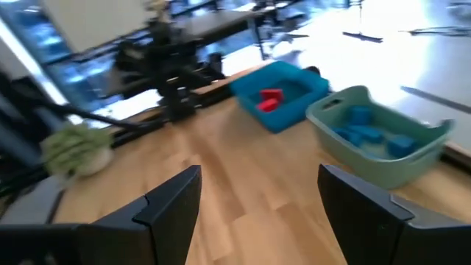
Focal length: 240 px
range to the blue cube at [401, 144] from gripper tips: 38.6 cm
the teal bin at [388, 171] lateral displacement from the jaws: right: 19.9 cm
forward reach from the fingertips to the teal bin at [388, 171]: 20.0 cm
